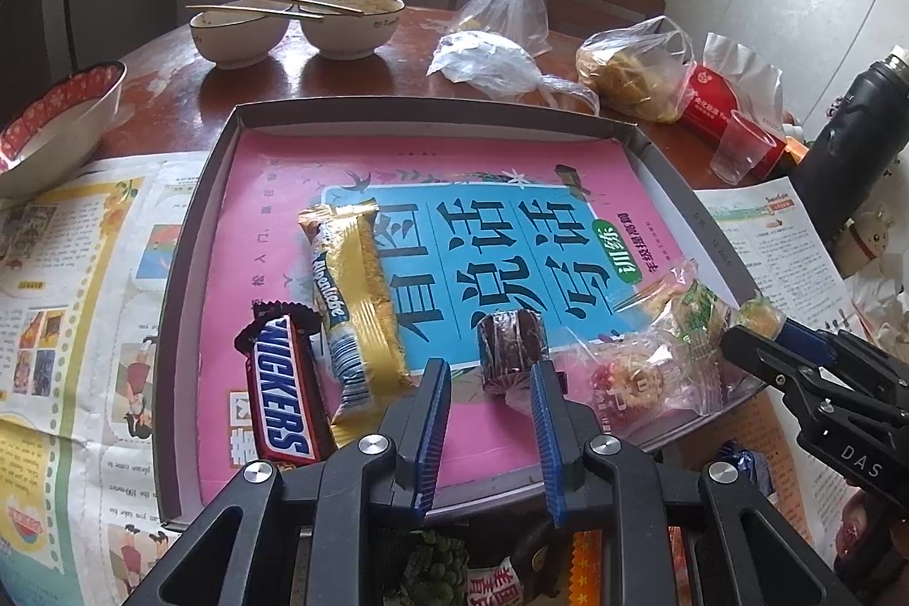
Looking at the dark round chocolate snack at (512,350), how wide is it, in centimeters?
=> 2.7 cm
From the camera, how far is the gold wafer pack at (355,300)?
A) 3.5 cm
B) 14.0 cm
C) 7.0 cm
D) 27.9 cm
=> B
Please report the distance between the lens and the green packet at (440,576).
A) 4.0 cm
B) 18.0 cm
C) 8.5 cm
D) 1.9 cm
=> C
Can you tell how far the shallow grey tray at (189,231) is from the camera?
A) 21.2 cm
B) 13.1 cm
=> B
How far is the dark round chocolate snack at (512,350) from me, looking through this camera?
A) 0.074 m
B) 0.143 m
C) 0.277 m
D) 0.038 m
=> B
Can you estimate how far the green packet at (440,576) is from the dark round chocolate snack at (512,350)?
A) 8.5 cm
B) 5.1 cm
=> A
